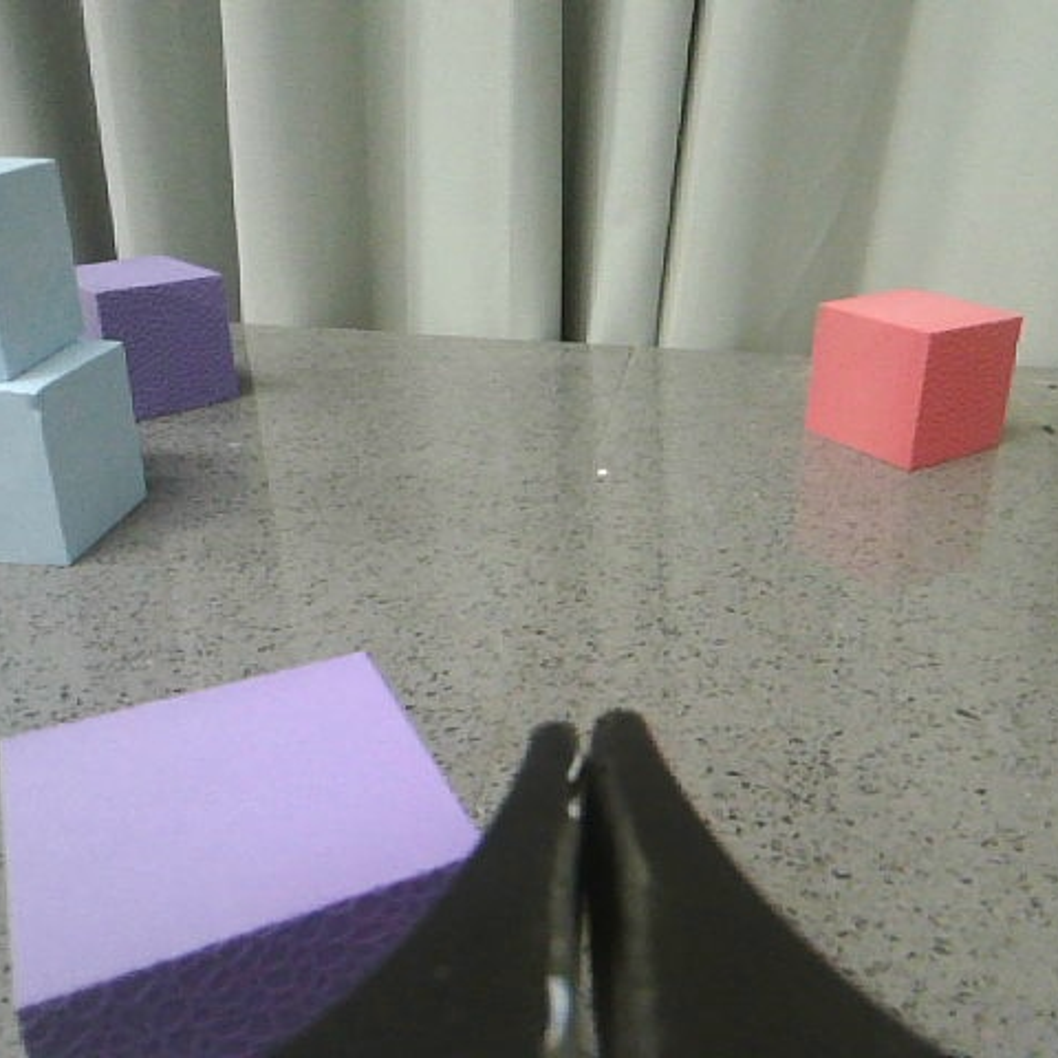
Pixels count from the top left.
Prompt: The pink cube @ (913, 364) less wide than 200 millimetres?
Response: Yes

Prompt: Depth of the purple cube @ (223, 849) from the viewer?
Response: 155 millimetres

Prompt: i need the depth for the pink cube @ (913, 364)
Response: 445 millimetres

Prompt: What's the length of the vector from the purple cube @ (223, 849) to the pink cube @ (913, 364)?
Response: 360 millimetres

